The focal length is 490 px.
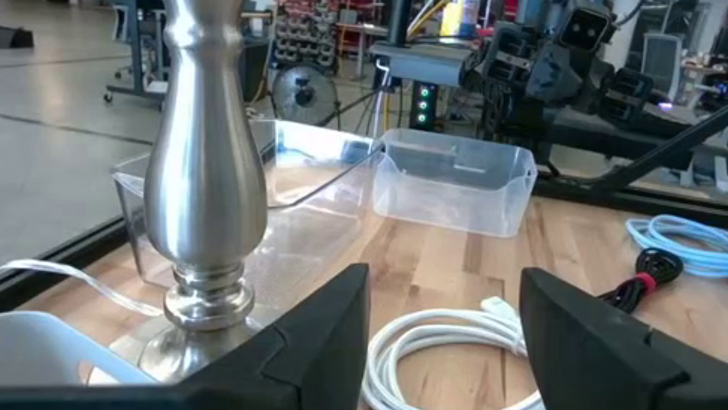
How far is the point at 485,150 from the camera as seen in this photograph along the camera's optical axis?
570 millimetres

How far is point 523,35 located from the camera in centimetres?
52.4

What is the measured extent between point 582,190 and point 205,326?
0.46 metres

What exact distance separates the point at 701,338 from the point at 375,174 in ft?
1.09

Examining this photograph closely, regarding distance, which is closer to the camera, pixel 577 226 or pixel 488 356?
pixel 488 356

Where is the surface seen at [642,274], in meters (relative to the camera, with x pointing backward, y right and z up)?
(-0.385, 0.232, -0.058)

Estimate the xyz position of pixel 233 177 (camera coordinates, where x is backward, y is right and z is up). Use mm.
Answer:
(-247, -64, 14)

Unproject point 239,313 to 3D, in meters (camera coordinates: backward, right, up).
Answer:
(-0.269, -0.067, -0.059)

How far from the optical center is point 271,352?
6.8 centimetres

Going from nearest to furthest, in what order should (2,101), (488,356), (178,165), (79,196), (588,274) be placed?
1. (178,165)
2. (488,356)
3. (588,274)
4. (79,196)
5. (2,101)

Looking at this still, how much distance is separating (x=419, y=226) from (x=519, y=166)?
0.576 ft

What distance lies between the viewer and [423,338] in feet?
1.04

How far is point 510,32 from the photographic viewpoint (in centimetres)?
52.7

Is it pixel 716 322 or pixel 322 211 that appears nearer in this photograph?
pixel 716 322

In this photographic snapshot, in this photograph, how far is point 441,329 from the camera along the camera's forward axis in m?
0.33

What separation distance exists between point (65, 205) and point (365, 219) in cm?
209.5

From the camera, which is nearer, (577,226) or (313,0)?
(577,226)

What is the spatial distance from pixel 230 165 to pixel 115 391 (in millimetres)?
214

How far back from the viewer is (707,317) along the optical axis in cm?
34.7

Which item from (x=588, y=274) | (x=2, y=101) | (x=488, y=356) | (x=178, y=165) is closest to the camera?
(x=178, y=165)

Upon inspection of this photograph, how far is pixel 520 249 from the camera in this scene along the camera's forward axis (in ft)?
1.42

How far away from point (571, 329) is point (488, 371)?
0.24 metres

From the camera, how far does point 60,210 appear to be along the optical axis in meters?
2.10
